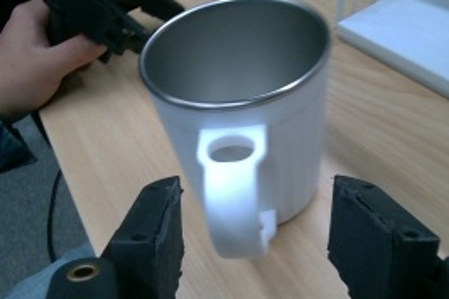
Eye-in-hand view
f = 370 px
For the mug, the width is 7.0 centimetres.
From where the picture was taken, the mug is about 19.3 centimetres away.
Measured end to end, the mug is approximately 11.9 centimetres.
